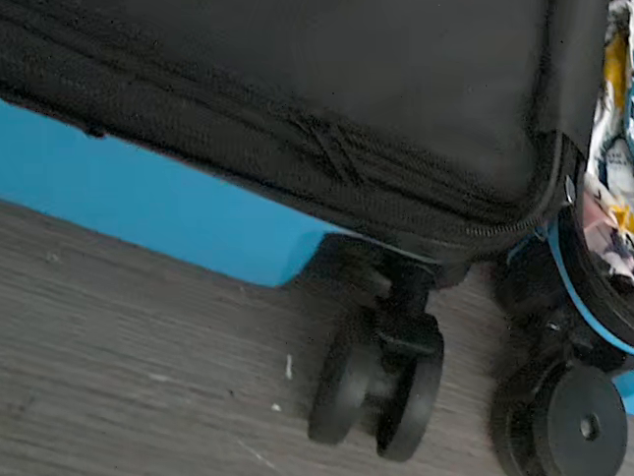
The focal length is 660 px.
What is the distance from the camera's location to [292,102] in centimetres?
26.5

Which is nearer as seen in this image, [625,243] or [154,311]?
[625,243]

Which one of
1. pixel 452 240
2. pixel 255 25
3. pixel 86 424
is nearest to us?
pixel 452 240

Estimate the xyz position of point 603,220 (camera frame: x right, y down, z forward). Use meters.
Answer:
(0.131, -0.008, 0.289)

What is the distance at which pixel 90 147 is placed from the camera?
0.850ft

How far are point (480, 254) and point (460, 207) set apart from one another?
24mm

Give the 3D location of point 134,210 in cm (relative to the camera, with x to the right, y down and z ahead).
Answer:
(-6.1, -0.9, 29.1)

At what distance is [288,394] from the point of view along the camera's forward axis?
1.084ft

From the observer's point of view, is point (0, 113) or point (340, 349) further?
point (340, 349)

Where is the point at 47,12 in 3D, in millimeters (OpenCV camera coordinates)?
(-74, -64, 249)

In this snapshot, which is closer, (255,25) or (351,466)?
(255,25)

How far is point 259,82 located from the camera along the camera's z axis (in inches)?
10.42

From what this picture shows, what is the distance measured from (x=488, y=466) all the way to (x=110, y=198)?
202 millimetres

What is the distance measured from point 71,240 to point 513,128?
0.19 m

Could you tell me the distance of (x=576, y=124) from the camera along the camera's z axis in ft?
0.94

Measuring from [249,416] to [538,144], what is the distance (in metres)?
0.17

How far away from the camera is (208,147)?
23.9 centimetres

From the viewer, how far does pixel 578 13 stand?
0.32 meters

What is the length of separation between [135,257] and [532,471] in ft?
0.68

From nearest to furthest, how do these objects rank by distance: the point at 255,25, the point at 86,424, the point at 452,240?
the point at 452,240
the point at 255,25
the point at 86,424

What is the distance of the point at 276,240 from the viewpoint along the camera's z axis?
0.915 feet

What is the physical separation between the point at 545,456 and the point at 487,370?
6.8cm

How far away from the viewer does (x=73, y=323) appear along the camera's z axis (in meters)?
0.33
